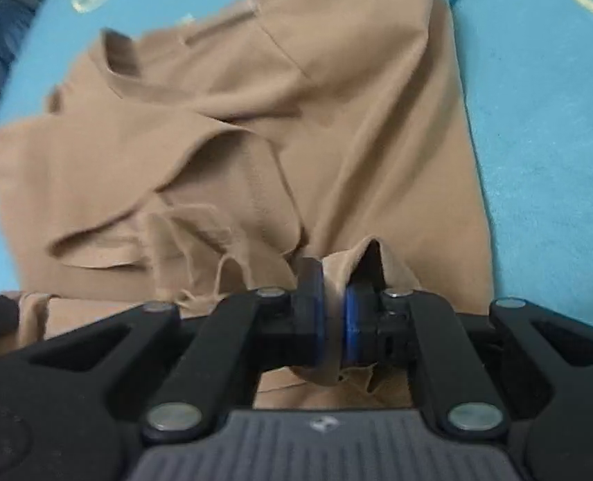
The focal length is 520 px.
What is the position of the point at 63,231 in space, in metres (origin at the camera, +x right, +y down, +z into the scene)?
(-0.116, -0.001, 0.240)

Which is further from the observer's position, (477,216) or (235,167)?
(235,167)

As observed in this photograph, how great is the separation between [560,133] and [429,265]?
3.48 inches

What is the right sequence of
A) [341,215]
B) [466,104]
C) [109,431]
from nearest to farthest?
[109,431] → [341,215] → [466,104]

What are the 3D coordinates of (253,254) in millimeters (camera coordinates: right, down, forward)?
(-14, 5, 165)

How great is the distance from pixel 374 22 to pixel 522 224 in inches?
4.09

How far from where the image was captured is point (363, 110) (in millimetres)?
209

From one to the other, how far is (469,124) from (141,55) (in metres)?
0.238

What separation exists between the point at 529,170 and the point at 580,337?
140 mm

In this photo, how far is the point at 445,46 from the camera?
0.215 m

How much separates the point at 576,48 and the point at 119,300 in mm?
252

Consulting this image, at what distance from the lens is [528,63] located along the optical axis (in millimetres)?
222

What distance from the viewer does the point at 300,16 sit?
215 millimetres

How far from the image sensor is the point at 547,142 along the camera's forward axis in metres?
0.200

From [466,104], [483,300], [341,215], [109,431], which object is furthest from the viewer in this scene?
[466,104]

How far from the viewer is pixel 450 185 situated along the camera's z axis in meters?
0.193

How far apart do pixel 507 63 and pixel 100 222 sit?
0.210m

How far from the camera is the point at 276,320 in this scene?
10.1cm

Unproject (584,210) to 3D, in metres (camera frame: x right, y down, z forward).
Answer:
(0.113, -0.008, 0.181)

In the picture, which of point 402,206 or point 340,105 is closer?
point 402,206

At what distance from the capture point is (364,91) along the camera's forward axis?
209 millimetres

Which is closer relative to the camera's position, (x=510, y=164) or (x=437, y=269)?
(x=437, y=269)

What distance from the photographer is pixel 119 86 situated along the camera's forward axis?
0.291 meters
